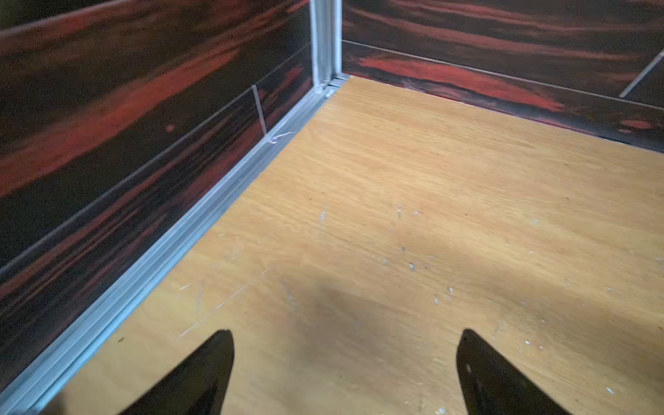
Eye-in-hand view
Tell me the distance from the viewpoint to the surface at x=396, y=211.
26.2 centimeters

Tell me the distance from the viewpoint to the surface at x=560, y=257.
23.2 centimeters

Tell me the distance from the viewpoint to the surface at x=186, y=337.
18.6 centimeters

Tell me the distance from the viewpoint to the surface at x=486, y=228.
25.1 centimeters

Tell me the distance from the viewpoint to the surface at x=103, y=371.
17.2 centimeters

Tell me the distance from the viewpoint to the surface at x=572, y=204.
27.1 centimeters

